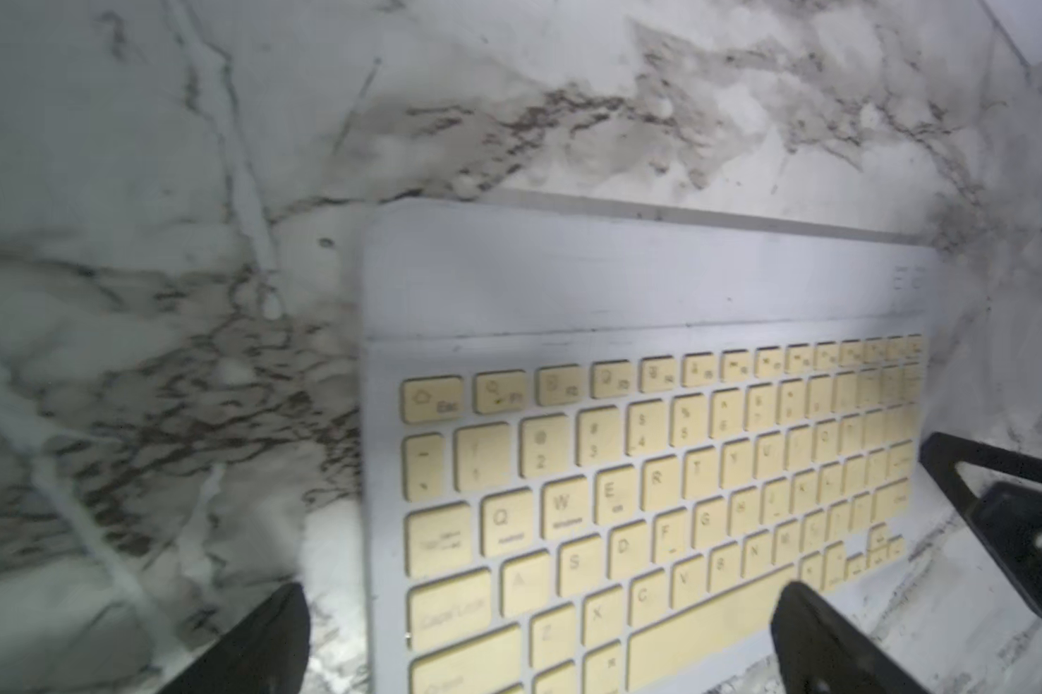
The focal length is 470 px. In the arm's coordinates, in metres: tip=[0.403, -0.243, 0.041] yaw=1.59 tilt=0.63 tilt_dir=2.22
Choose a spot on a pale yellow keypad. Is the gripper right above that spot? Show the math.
Pale yellow keypad: pixel (559, 379)
Where the gripper would land: (482, 547)
Gap right in the image: about 0.022 m
Gap up in the image: about 0.037 m
Image right, in the arm's axes = (cos(yaw), sin(yaw)) = (cos(1.59), sin(1.59)) = (-0.019, 1.000)
Image up, in the arm's axes = (-sin(yaw), cos(yaw)) = (-1.000, -0.019)
Move = gap right * image right + gap up * image up = 0.022 * (-0.019, 1.000) + 0.037 * (-1.000, -0.019) = (-0.037, 0.021) m
Goal = tip + move = (0.403, -0.243) + (-0.037, 0.021) = (0.366, -0.222) m
Distance to move = sqrt((-0.037)^2 + 0.021^2) = 0.043 m
Lined up (within 0.02 m)? 0.043 >= 0.02, so no
